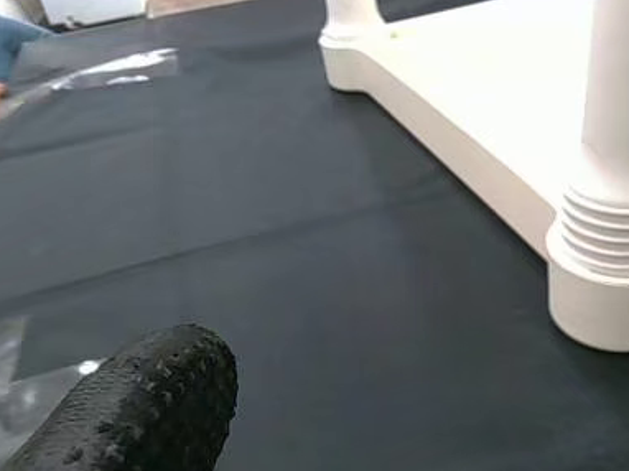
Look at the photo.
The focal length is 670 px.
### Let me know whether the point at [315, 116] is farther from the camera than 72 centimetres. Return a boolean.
False

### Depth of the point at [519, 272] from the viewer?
28.7 centimetres

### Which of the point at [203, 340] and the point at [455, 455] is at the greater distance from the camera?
The point at [455, 455]

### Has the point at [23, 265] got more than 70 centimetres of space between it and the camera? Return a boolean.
False

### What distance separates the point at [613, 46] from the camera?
19.8 centimetres

